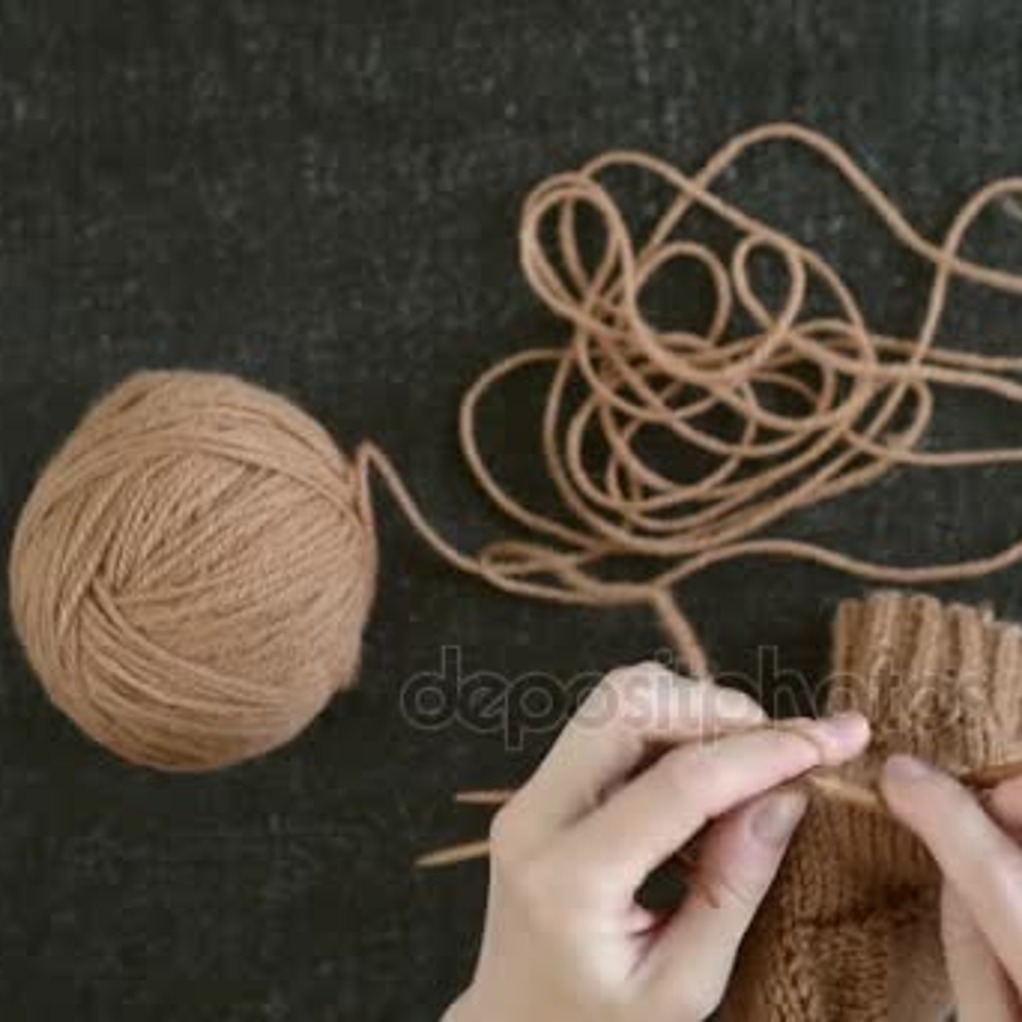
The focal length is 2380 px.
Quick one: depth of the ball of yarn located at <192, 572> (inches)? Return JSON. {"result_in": 21.6}
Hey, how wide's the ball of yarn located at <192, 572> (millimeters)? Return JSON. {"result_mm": 85}
